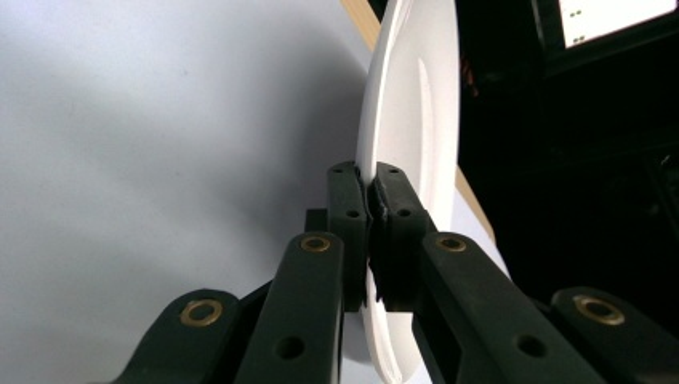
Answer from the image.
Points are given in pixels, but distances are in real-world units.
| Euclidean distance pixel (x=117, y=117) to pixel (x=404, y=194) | 8.0 cm |
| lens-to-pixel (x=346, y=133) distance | 19.2 cm |
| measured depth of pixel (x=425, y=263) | 7.1 cm |
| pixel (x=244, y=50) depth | 13.4 cm |
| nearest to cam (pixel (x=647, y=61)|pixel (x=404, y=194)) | pixel (x=404, y=194) |
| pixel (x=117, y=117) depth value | 9.3 cm |
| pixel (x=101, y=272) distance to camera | 8.3 cm |
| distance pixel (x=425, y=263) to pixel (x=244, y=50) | 10.9 cm |
